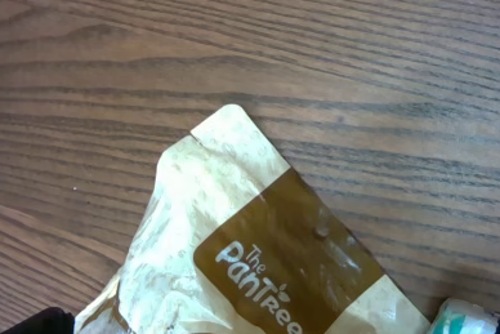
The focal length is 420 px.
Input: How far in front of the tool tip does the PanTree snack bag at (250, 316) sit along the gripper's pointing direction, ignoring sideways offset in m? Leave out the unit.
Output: 0.070
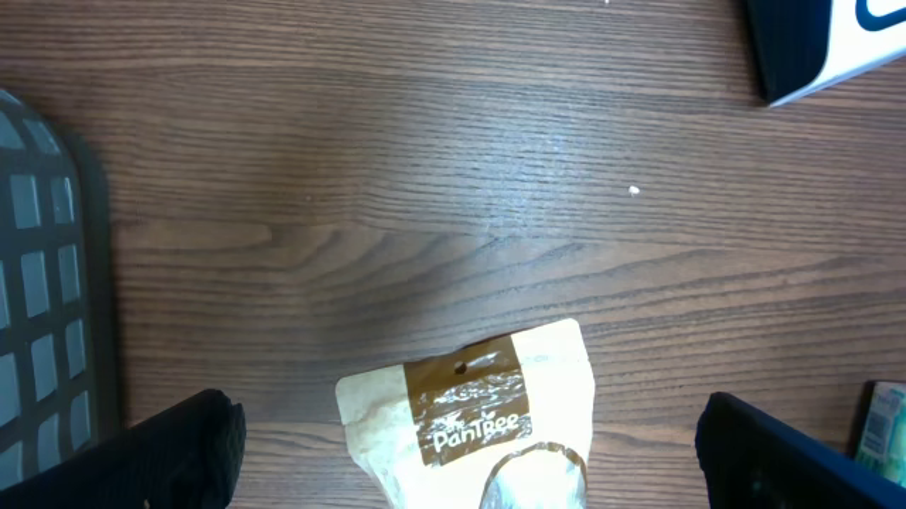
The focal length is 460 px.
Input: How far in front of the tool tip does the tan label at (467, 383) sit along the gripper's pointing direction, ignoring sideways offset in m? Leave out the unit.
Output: 0.142
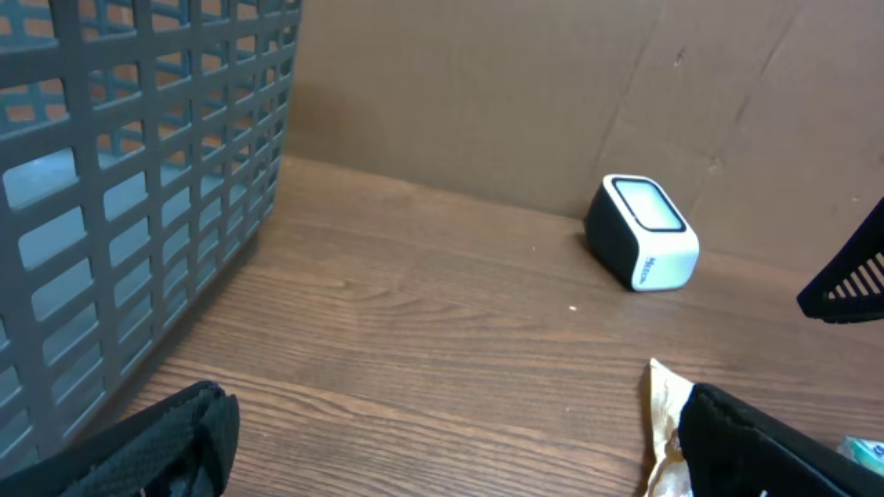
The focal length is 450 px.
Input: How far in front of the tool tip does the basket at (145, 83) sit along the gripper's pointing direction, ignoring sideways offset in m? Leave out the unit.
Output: 0.118
